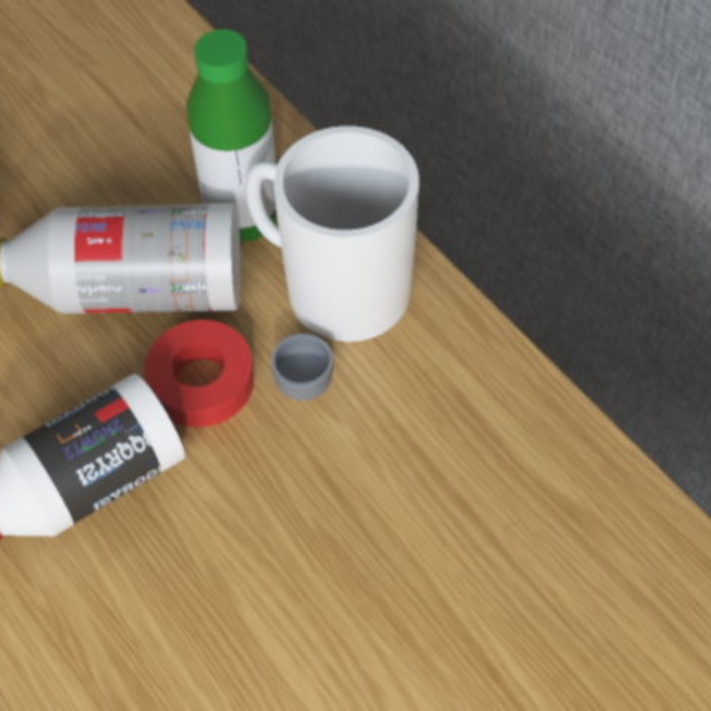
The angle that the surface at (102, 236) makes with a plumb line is 78°.
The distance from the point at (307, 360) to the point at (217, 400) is 6.6 cm.
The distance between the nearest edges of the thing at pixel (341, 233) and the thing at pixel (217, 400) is 4.1 cm.
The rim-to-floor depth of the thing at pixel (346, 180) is 10.1 cm.
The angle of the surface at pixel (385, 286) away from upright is 2°.
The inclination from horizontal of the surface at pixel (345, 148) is 90°.
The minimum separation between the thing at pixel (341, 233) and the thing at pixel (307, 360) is 1.2 cm.
